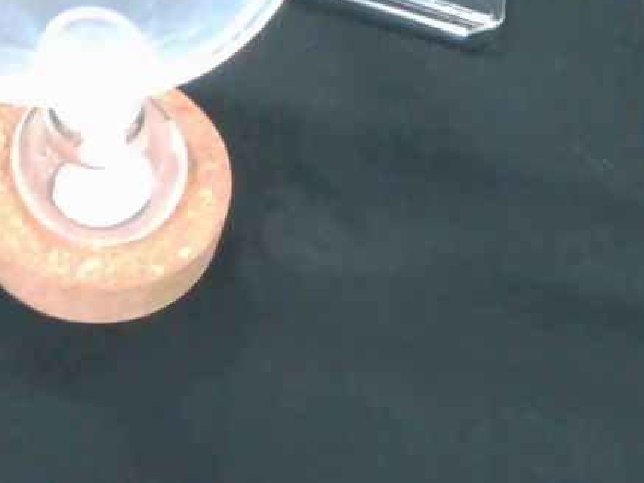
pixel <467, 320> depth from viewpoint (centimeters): 32
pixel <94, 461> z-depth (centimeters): 27
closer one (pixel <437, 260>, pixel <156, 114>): pixel <156, 114>
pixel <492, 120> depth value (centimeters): 36
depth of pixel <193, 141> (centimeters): 29
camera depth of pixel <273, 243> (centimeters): 31
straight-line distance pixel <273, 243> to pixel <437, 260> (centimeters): 6
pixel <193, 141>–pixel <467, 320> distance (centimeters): 11
